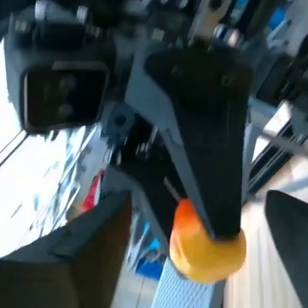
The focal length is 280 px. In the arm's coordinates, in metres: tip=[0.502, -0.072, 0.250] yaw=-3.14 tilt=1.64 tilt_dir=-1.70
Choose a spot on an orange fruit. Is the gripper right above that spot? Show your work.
Orange fruit: at (204, 244)
Spot straight below the gripper: (201, 204)
Gap right in the picture ≈ -0.011 m
Gap up in the picture ≈ -0.006 m
Picture right, in the arm's axes = (cos(yaw), sin(yaw)) = (cos(-3.14), sin(-3.14)) = (-1.000, -0.002)
Picture up, in the arm's axes = (-sin(yaw), cos(yaw)) = (0.002, -1.000)
Move = gap right * picture right + gap up * picture up = -0.011 * (-1.000, -0.002) + (-0.006) * (0.002, -1.000) = (0.011, 0.006) m
Target = tip + move = (0.502, -0.072) + (0.011, 0.006) = (0.513, -0.066) m
Length of the move = sqrt(0.011^2 + 0.006^2) = 0.013 m
Lined up (within 0.02 m)? 0.013 < 0.02, so yes
